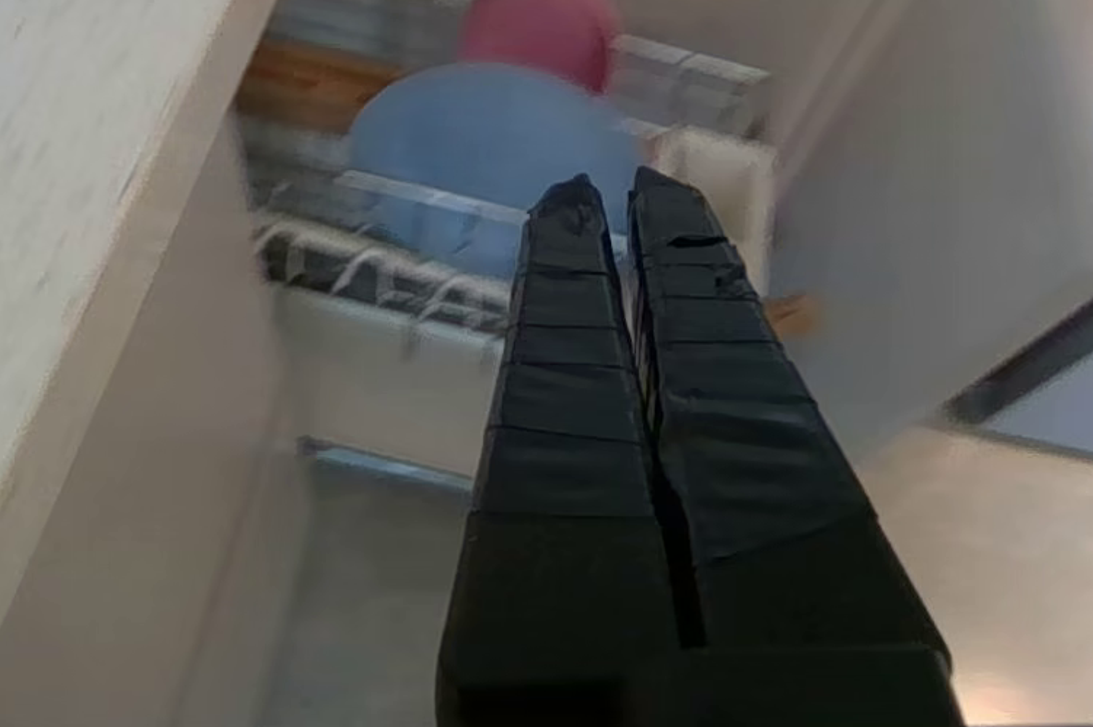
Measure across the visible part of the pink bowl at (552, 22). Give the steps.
True span ≈ 10.3 cm
Endpoints: (472, 3), (614, 38)
Span in the image = sqrt((614 - 472)^2 + (38 - 3)^2) = 146 px
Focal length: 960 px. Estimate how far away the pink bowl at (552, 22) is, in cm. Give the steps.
Depth = focal length * true span / span in the image = 960 * 10.3 / 146 = 67.7 cm
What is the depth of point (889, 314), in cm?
60.0
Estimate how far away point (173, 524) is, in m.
0.504
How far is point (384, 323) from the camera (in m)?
0.820
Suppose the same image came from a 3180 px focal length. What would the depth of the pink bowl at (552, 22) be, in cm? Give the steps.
Depth = focal length * true span / span in the image = 3180 * 10.3 / 146 = 224.3 cm
